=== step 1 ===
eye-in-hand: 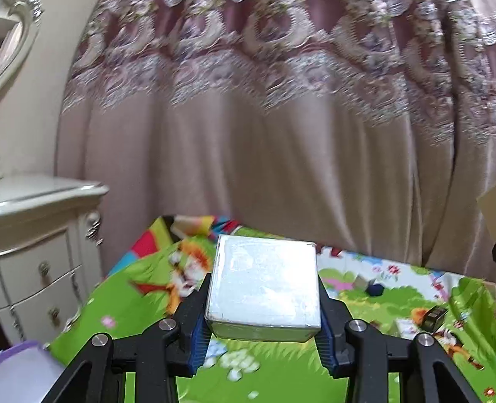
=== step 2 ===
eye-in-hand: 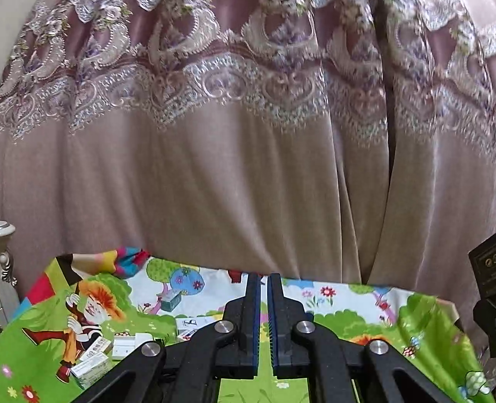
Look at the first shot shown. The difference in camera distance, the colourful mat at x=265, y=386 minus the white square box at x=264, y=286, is 15.6 centimeters.
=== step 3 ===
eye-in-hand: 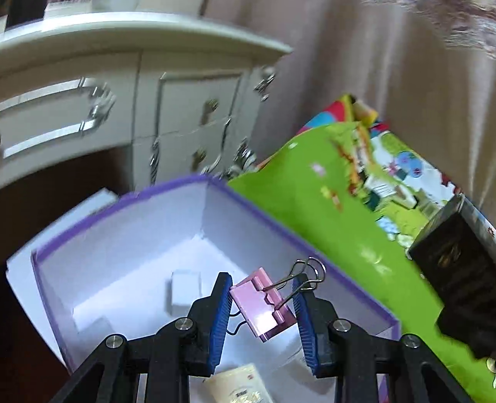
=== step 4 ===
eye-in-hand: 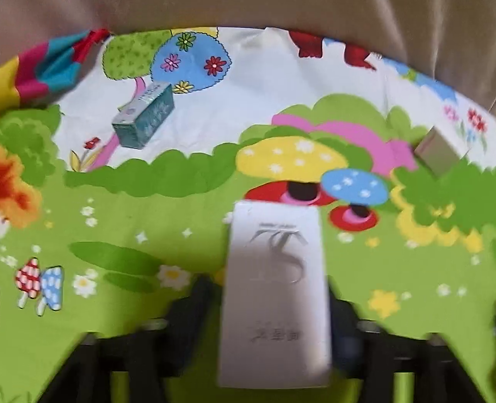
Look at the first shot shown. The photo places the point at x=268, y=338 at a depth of 8.7 centimeters.
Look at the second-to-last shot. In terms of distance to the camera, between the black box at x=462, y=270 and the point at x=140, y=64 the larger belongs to the point at x=140, y=64.
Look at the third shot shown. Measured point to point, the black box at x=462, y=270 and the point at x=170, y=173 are 45.2 centimeters apart.
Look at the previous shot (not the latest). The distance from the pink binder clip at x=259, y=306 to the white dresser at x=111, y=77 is 32.8 centimeters.
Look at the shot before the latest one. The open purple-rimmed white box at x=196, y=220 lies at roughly 34.3 centimeters from the camera.
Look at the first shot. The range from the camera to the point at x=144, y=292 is 35.5 centimeters.
